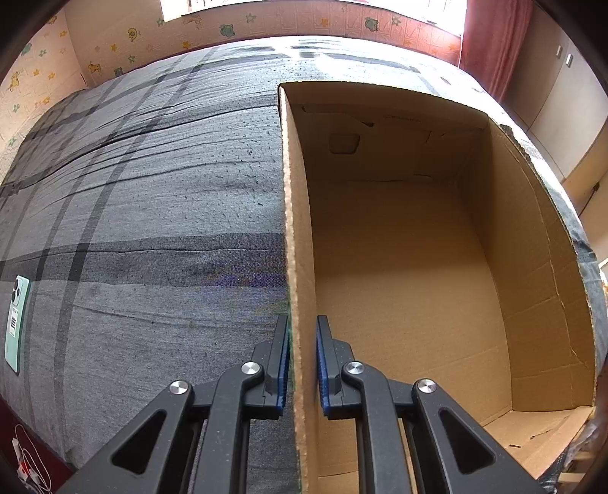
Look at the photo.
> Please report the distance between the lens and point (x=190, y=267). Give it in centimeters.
19.8 cm
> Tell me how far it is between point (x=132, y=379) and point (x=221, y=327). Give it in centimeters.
10.2 cm
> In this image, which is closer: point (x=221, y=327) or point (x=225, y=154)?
point (x=221, y=327)
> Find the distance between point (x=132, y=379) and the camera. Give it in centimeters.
14.7 cm
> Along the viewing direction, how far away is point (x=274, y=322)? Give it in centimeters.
17.7 cm
